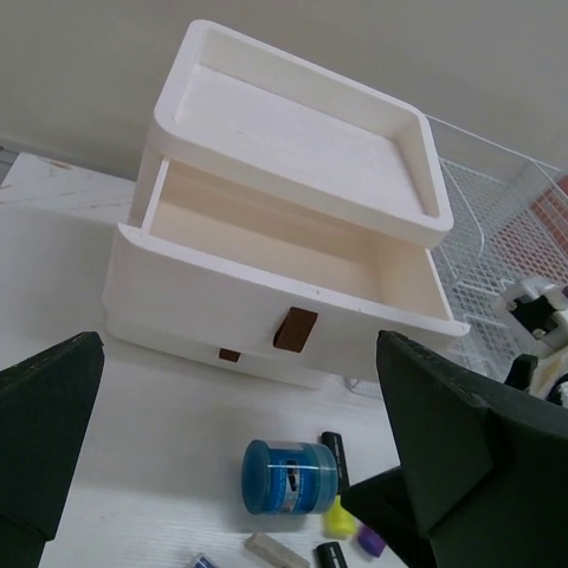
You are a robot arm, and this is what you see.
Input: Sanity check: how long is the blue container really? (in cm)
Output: ~8.7 centimeters.
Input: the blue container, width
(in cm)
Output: ~5.9 centimeters.
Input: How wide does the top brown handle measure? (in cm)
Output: ~2.1 centimeters.
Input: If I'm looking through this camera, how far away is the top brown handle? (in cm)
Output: ~32.4 centimeters.
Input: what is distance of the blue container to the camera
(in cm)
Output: ~40.2 centimeters.
